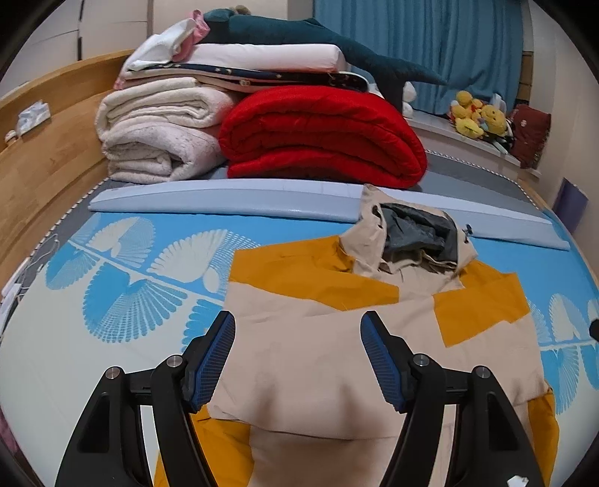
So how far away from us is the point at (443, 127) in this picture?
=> Approximately 826 mm.
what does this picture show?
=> a robot gripper's view of a beige and mustard jacket laid flat on a bed, with folded bedding stacked behind it.
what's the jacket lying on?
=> it's spread out on a bed with a blue and white patterned sheet.
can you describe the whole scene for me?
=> a beige and mustard jacket is laid out on a bed, with two black gripper fingers with blue pads reaching in from the bottom. behind it there's a long pale blue strip and a pile of folded bedding, including a bright red quilt and some white ones, with a dark teal plush toy on top. blue curtains and a few yellow soft toys are at the back.
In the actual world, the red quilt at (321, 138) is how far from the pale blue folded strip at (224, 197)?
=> Around 271 mm.
